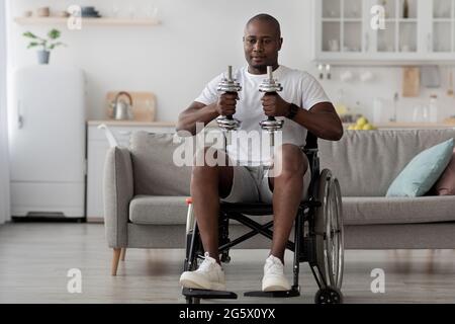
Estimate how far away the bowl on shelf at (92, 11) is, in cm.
747.3
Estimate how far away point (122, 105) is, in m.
7.430
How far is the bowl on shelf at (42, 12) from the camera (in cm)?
747.7
